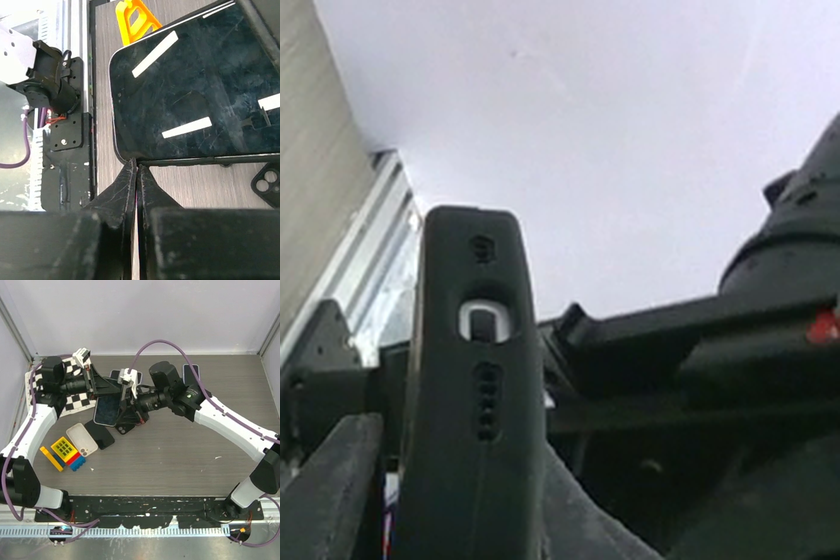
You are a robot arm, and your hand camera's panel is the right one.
Is the cased phone at (x=469, y=433) less than 5 centimetres away from where the picture was taken?

no

Give an estimate of the distance between the point at (x=281, y=440) and the cased phone at (x=469, y=433). Report lengths in centimetres. Just the number.

59.9

Report the depth value at the point at (x=725, y=394). Report lengths in centimetres. Just the number.

20.6

What distance separates the point at (x=778, y=293) from the camera (centimetres)? Just the number.

21.0

